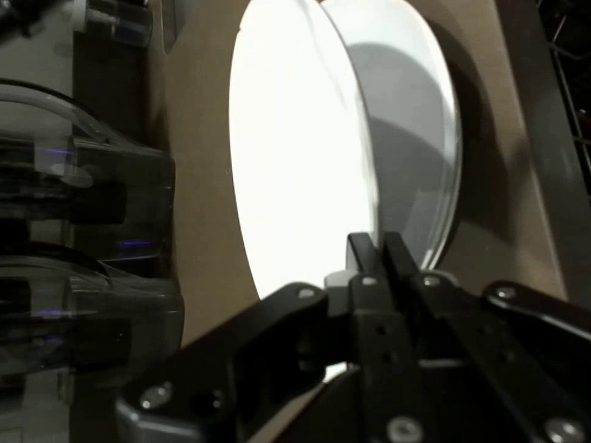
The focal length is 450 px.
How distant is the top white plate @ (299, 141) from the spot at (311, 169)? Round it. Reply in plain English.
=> The vector from the spot at (311, 169) to the top white plate @ (299, 141) has a length of 2 centimeters.
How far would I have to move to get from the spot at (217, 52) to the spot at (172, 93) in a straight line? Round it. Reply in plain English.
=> As the crow flies, the spot at (217, 52) to the spot at (172, 93) is 15 centimeters.
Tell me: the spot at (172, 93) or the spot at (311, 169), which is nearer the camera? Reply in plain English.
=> In the depth comparison of the spot at (172, 93) and the spot at (311, 169), the closer one is the spot at (311, 169).
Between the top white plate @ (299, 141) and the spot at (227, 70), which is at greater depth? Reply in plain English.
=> Of the two, the top white plate @ (299, 141) and the spot at (227, 70), the farther is the spot at (227, 70).
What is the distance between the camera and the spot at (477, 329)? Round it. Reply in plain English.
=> The depth at the spot at (477, 329) is 10 centimeters.
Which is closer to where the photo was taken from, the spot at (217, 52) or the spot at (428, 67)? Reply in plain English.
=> Measured from the camera, the closer of the spot at (217, 52) and the spot at (428, 67) is the spot at (428, 67).
